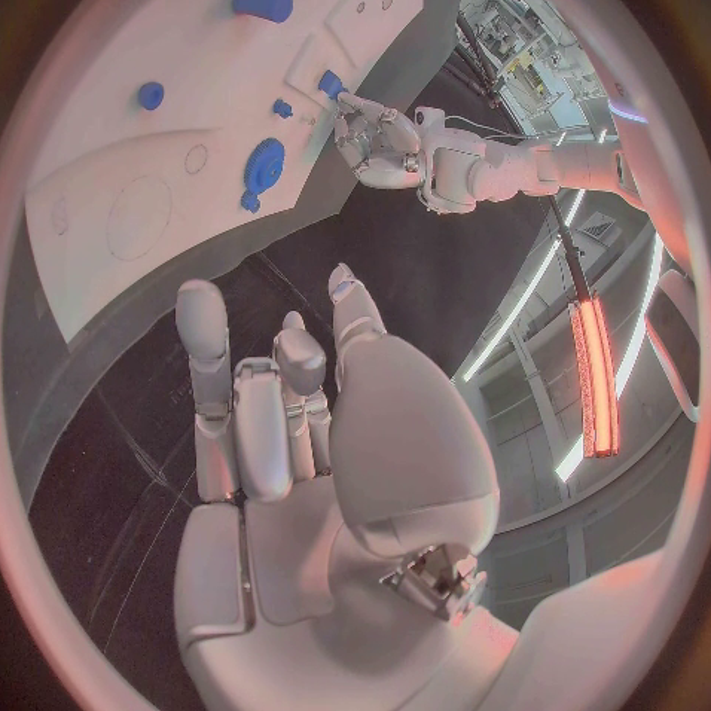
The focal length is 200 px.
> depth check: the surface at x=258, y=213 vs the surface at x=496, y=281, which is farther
Checking the surface at x=258, y=213 against the surface at x=496, y=281, the farther from the camera turns out to be the surface at x=496, y=281.
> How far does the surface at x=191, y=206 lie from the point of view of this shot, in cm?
The scene depth at the surface at x=191, y=206 is 13.5 centimetres.
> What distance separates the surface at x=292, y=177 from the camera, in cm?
Looking through the camera, the surface at x=292, y=177 is about 27.7 centimetres away.
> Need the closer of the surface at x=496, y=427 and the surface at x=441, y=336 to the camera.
When the surface at x=496, y=427 and the surface at x=441, y=336 are compared by distance to the camera, the closer is the surface at x=441, y=336.
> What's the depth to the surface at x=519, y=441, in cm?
The camera sees the surface at x=519, y=441 at a depth of 214.3 centimetres.
